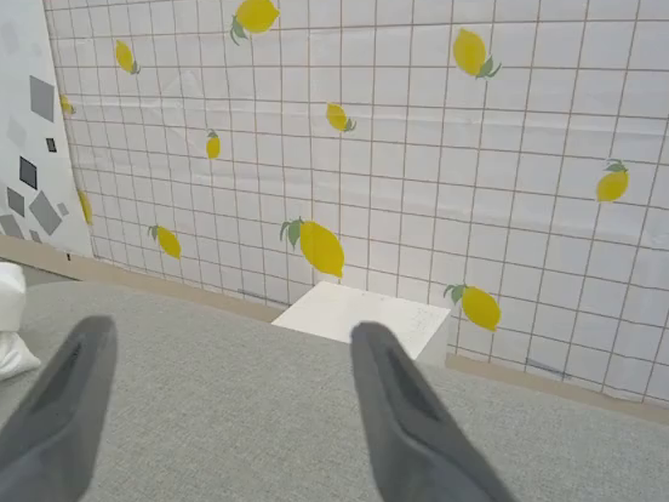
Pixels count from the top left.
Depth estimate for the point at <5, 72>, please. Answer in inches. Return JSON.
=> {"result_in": 45.4}
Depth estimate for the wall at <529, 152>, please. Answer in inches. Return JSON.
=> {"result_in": 31.6}
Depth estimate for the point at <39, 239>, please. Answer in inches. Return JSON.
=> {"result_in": 52.2}
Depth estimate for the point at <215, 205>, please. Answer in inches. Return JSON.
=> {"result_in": 41.3}
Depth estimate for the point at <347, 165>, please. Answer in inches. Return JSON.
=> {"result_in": 36.0}
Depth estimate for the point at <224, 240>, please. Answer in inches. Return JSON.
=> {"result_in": 42.1}
